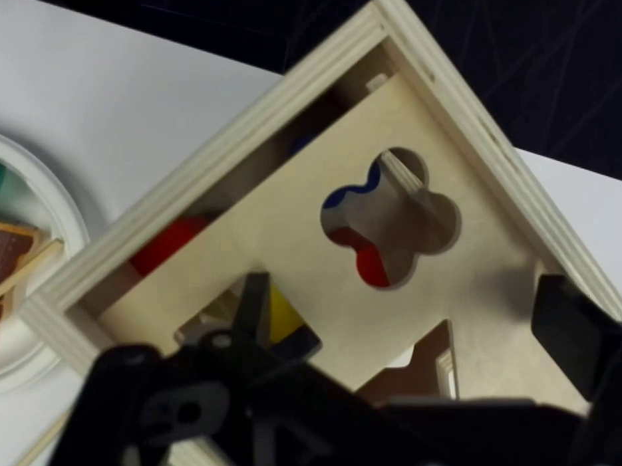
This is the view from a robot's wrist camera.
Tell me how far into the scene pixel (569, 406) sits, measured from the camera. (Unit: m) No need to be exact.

Estimated at 0.17 m.

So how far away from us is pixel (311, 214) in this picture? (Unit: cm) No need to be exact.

Approximately 14 cm.

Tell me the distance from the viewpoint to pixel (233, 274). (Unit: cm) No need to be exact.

That's 14 cm.

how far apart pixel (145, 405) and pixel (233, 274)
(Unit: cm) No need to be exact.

Straight line: 5 cm.

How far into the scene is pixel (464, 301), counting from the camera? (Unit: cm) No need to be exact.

Maybe 15 cm.

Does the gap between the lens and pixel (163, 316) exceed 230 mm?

No.

